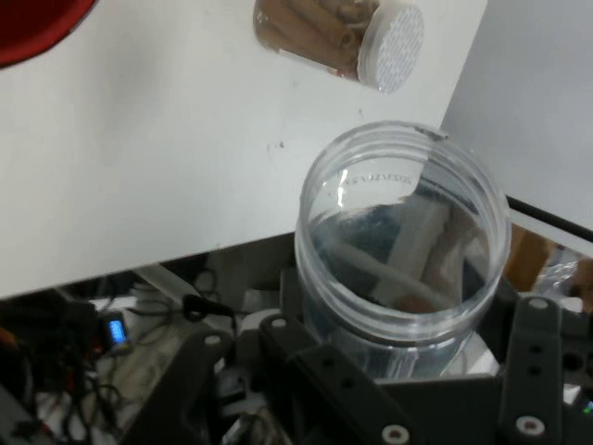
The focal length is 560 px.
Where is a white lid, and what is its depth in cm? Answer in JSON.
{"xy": [392, 42], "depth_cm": 40.0}
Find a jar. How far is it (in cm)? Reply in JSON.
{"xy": [367, 41], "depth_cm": 39.7}
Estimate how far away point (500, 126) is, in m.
1.139
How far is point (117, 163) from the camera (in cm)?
40.7
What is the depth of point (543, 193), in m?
1.130
